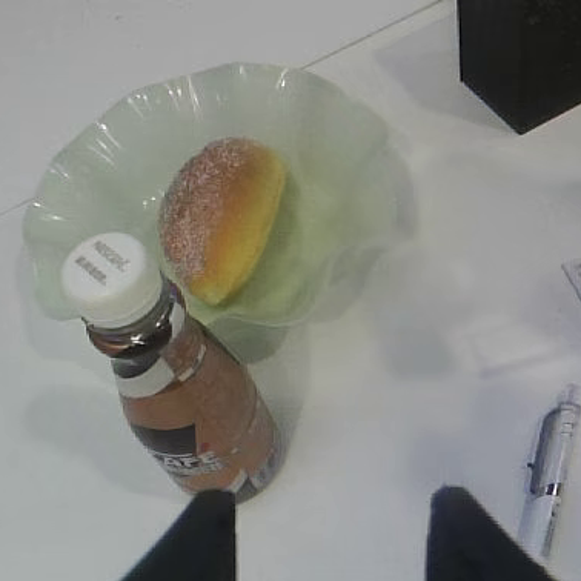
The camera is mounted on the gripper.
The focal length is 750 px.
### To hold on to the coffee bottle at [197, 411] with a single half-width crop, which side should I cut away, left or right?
right

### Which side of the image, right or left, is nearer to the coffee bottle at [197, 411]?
left

